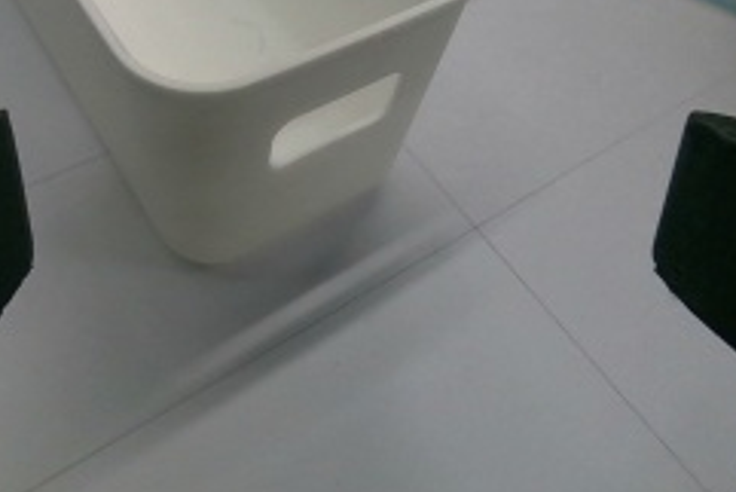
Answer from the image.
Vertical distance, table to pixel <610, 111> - 0.0 cm.
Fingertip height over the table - 11.0 cm.
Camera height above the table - 19.6 cm.
